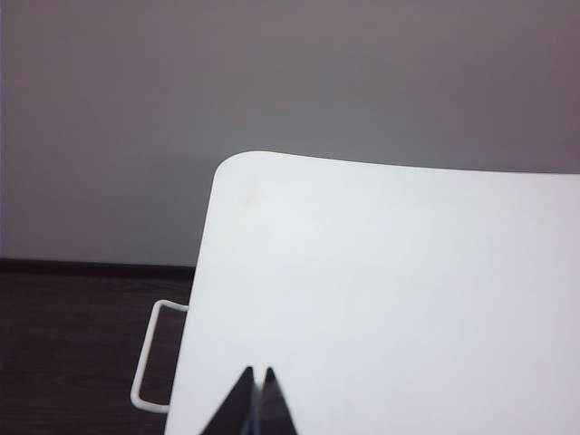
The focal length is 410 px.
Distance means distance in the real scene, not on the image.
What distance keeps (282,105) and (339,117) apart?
11.6 cm

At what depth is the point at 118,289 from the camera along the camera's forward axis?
113.5 centimetres

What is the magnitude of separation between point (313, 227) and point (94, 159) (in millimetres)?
693

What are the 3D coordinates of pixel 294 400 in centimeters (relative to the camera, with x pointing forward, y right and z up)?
(26.5, -0.2, -11.7)

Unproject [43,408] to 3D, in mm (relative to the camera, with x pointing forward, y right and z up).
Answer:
(898, -556, -414)

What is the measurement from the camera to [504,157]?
88.7 centimetres

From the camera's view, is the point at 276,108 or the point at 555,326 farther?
the point at 276,108

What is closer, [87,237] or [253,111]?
[253,111]

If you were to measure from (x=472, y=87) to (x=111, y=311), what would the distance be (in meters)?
0.997

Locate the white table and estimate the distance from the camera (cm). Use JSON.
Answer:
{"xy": [381, 273], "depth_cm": 35.0}

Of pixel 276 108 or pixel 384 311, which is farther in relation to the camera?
pixel 276 108

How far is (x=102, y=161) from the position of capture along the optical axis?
896 mm

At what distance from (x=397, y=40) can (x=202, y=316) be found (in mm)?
605

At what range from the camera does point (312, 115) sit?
813 millimetres

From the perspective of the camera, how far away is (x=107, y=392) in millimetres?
933

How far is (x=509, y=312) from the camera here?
328 millimetres

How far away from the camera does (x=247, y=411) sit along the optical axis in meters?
0.080

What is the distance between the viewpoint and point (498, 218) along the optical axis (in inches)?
16.06

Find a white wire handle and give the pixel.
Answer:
(143,356)
